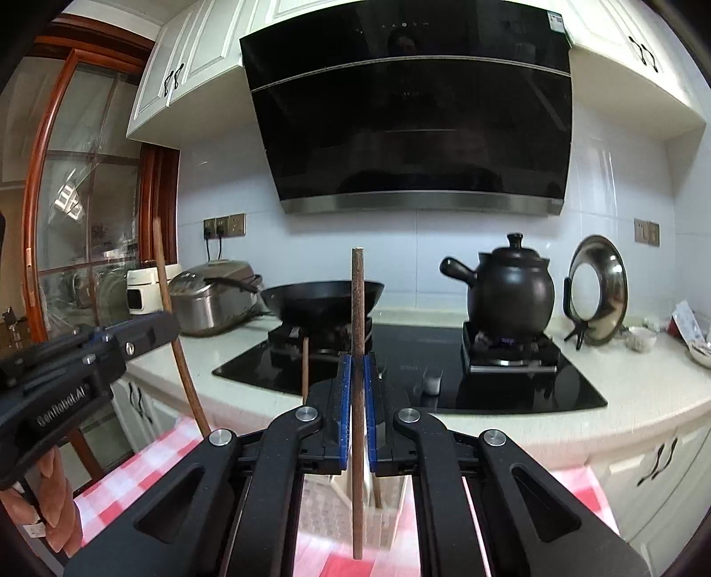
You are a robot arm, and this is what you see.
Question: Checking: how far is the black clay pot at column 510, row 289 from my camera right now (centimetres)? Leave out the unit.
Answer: 48.4

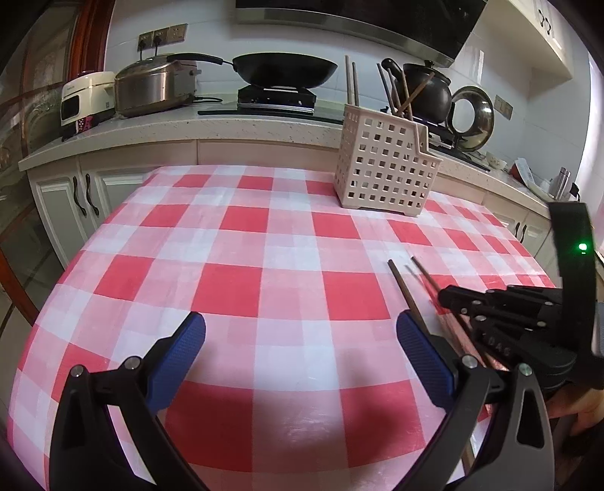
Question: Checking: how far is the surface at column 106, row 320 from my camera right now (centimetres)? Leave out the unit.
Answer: 13.8

